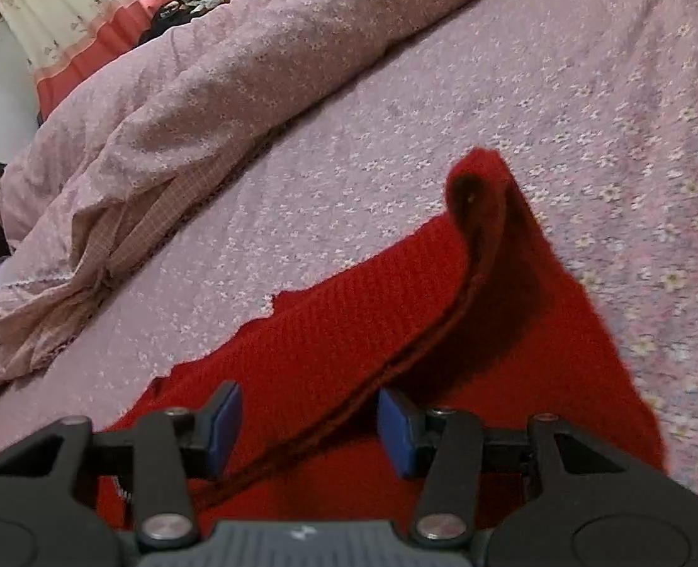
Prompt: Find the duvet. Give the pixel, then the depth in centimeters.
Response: [185, 99], 57 centimetres

